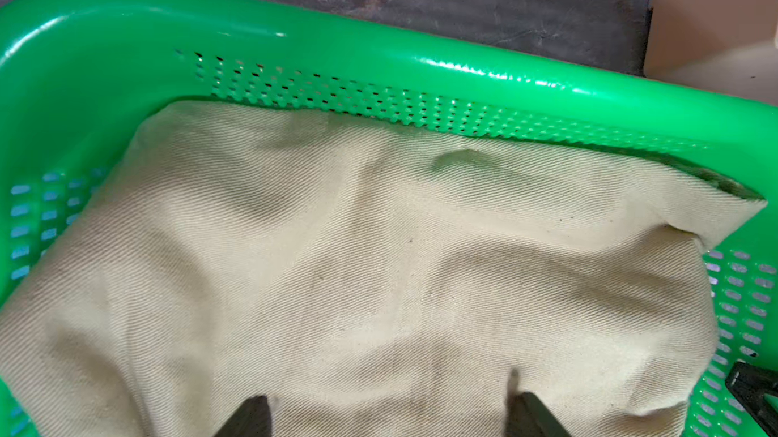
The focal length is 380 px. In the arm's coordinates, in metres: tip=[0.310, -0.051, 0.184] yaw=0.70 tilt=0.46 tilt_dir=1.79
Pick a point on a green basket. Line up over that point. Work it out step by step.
Green basket: at (97, 50)
Spot straight below the gripper: (347, 289)
Offset right in the picture ≈ -0.094 m
Offset up in the picture ≈ 0.099 m
Picture right, in the arm's axes = (cos(yaw), sin(yaw)) = (cos(0.70), sin(0.70)) = (0.765, 0.644)
Picture up, in the arm's axes = (-sin(yaw), cos(yaw)) = (-0.644, 0.765)
Move = offset right × picture right + offset up × picture up = -0.094 × (0.765, 0.644) + 0.099 × (-0.644, 0.765) = (-0.136, 0.015) m
New position = tip + move = (0.310, -0.051) + (-0.136, 0.015) = (0.174, -0.036) m
Distance to move = √((-0.136)² + 0.015²) = 0.137 m
Lined up before moving (within 0.02 m)? 0.137 ≥ 0.02, so no
